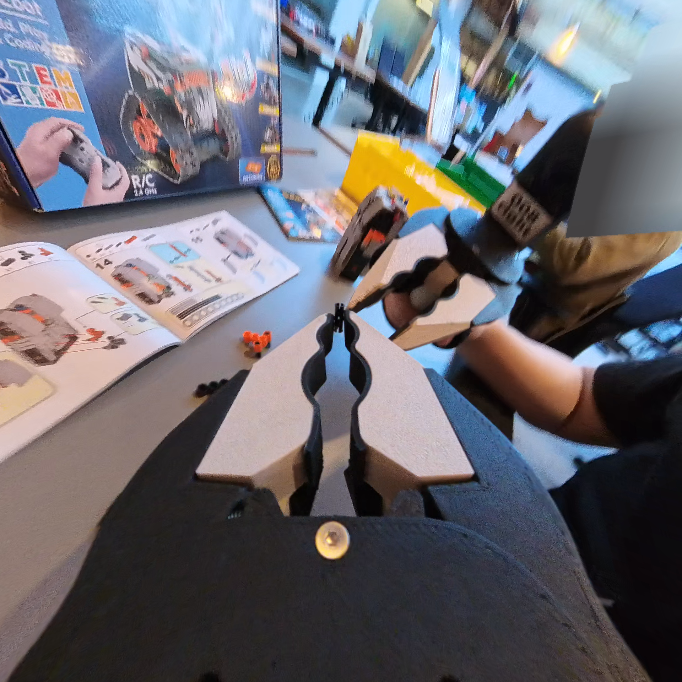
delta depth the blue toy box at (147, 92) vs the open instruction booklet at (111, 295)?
Close to 4 cm.
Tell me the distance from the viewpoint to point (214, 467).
Around 7 cm.
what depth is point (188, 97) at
I'd say 29 cm.
